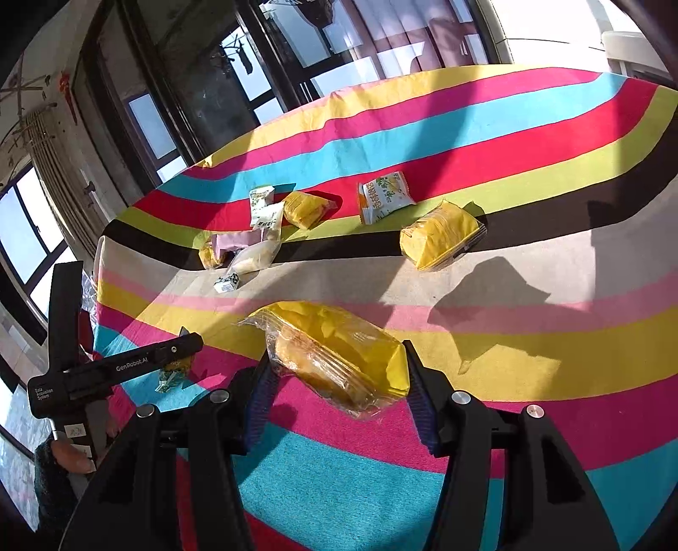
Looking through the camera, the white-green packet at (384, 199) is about 282mm away.
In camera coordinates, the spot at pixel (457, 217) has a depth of 194mm.
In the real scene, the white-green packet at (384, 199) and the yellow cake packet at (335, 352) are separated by 225mm, point to point.
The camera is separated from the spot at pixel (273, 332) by 106mm.
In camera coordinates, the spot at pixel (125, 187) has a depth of 1367mm.
